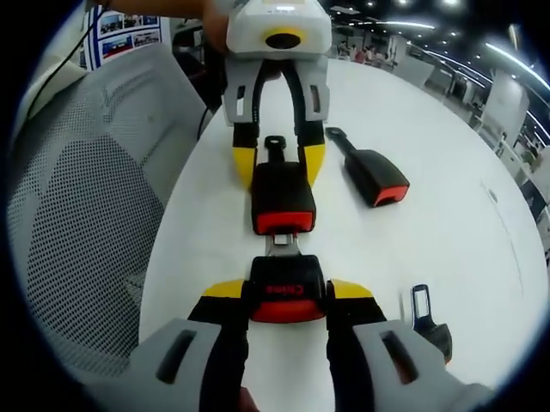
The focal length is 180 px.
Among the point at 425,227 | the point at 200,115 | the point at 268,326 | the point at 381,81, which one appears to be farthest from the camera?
the point at 381,81

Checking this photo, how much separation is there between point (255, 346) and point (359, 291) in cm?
8.2

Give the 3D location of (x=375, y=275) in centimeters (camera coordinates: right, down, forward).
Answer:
(8.3, 6.1, 13.6)

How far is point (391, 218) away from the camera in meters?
0.175

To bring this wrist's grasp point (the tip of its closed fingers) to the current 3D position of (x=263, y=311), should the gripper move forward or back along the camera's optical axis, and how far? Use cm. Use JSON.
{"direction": "back", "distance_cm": 2.6}

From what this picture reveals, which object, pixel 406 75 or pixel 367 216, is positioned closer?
pixel 367 216

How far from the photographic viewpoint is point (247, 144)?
0.149 m

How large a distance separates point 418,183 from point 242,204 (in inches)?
9.61

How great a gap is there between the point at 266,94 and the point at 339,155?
0.274 metres

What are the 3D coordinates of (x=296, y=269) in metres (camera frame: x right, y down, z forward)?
(0.010, 0.042, 0.116)

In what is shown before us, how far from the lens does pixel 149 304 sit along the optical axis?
11.0cm

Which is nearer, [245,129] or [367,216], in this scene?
[245,129]

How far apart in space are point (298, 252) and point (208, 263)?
0.076 m

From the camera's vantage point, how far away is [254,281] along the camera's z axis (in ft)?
0.365

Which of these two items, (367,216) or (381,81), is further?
(381,81)

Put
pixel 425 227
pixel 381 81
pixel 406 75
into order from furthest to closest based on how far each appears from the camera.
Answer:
1. pixel 406 75
2. pixel 381 81
3. pixel 425 227

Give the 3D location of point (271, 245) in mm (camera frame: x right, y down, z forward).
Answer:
(-6, 30, 139)

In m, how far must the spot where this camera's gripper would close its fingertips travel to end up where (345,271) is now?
0.053

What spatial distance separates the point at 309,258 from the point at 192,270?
0.097 metres

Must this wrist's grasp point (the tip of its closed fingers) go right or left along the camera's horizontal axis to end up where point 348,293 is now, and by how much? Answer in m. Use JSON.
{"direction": "right", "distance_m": 0.033}

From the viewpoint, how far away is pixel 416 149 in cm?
25.8

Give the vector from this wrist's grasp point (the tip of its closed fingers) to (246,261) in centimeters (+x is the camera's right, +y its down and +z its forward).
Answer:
(-3.2, -1.7, 1.8)

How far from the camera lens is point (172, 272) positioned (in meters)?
0.132

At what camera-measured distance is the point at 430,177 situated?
21.9 cm

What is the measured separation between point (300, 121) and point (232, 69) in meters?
0.077

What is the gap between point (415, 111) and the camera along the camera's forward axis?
39.0 cm

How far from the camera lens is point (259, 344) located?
0.336ft
